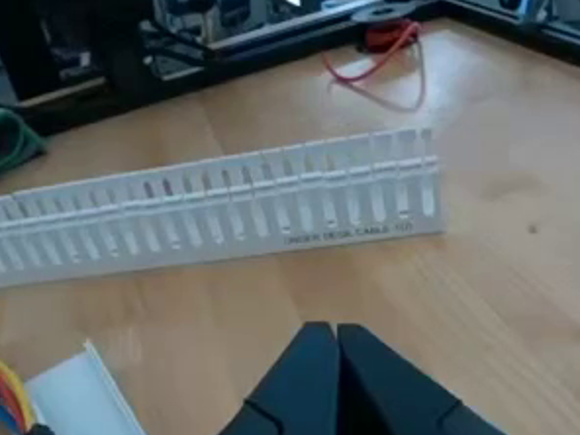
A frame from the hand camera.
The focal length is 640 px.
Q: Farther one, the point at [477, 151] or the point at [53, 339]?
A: point at [477, 151]
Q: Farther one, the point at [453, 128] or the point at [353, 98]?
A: point at [353, 98]
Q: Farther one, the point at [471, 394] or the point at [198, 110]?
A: point at [198, 110]
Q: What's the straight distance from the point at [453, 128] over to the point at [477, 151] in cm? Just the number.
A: 4.8
